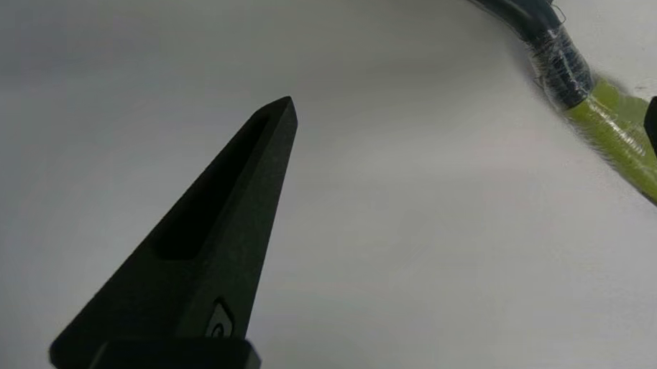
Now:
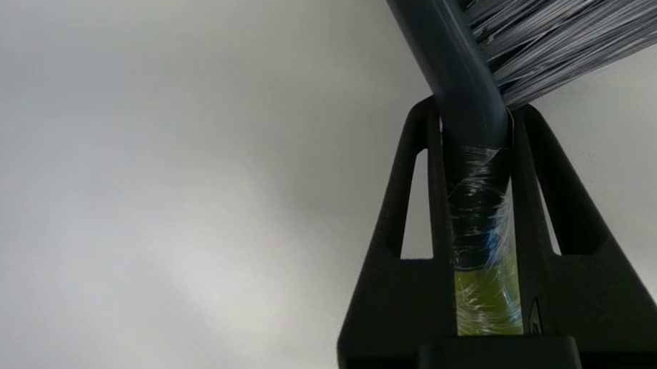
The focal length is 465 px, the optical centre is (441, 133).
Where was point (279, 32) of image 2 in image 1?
[325, 51]
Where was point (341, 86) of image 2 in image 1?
[378, 66]
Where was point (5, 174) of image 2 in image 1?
hidden
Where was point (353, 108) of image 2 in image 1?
[391, 76]
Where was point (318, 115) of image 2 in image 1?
[372, 90]
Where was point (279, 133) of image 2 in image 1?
[353, 112]
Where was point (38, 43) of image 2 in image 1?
[183, 126]
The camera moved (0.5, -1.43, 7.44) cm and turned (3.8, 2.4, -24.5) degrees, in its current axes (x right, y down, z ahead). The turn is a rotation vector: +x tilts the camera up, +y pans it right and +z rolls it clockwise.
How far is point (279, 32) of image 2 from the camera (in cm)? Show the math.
Match in image 1: (325, 51)
Lens distortion: small
With the camera's turn undone = (325, 51) rotated by (-3.8, -2.4, 24.5) degrees = (344, 36)
Parallax in x = 344 - 279 = 65 px
Pixels from centre = 344 - 441 = -97 px
Depth = (focal length * move right - pixels from centre * move ahead) / parallax = (465 * 0.5 - (-97) * 7.44) / 65 = (232.5 - (-721.68)) / 65 = 954.18 / 65 = 14.7 cm
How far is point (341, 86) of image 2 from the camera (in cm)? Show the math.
Match in image 1: (378, 66)
Lens distortion: small
With the camera's turn undone = (378, 66) rotated by (-3.8, -2.4, 24.5) degrees = (386, 72)
Parallax in x = 386 - 341 = 45 px
Pixels from centre = 386 - 441 = -55 px
Depth = (focal length * move right - pixels from centre * move ahead) / parallax = (465 * 0.5 - (-55) * 7.44) / 45 = (232.5 - (-409.2)) / 45 = 641.7 / 45 = 14.3 cm
